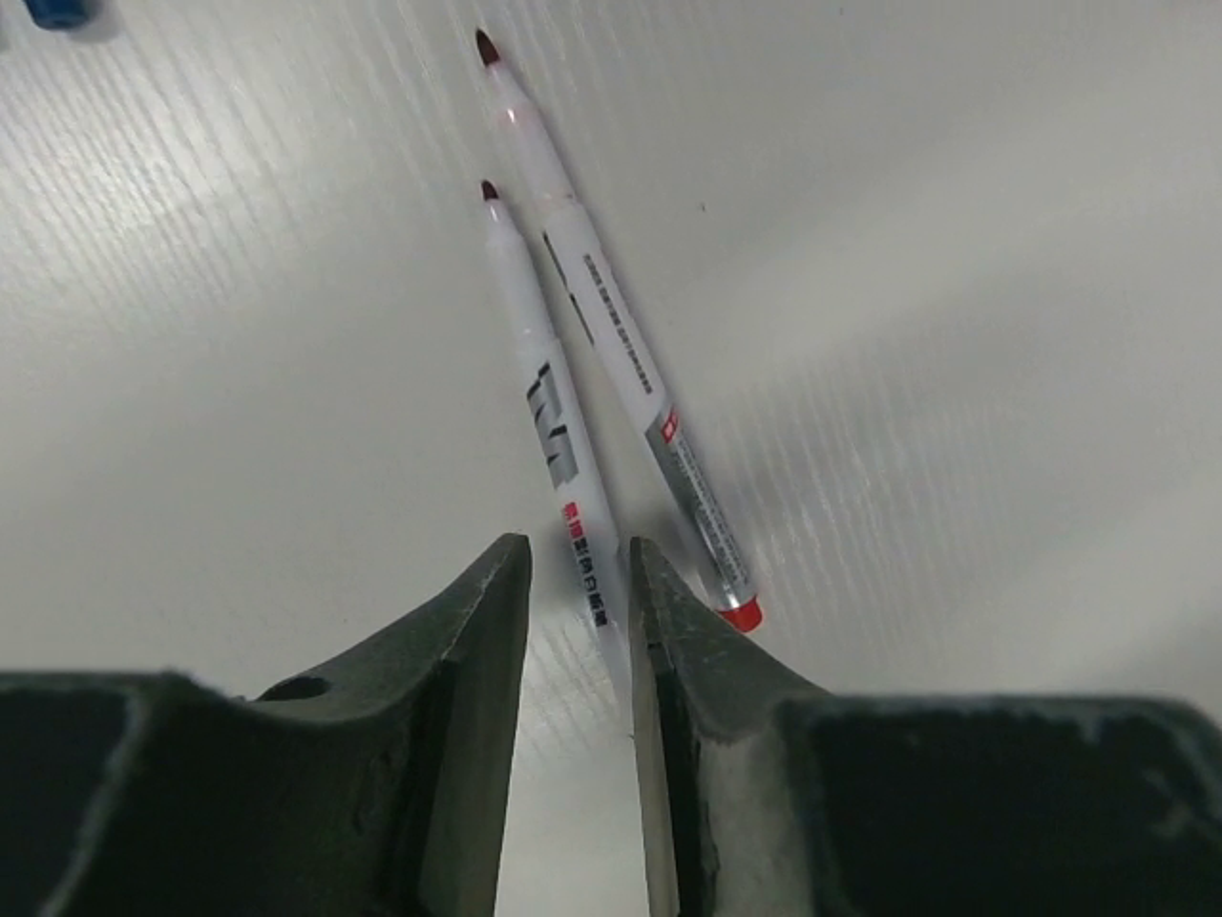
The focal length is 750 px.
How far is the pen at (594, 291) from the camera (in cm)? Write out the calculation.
Actual size ≈ 13.4 cm
Opposite edges: (477, 36), (750, 629)
Apparent size = √((750 - 477)² + (629 - 36)²) = 653 px
Depth = focal length · actual size / apparent size = 750 · 13.4 / 653 = 15.4 cm
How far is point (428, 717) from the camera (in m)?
0.070
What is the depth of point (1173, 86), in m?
0.156
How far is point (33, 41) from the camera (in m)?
0.135
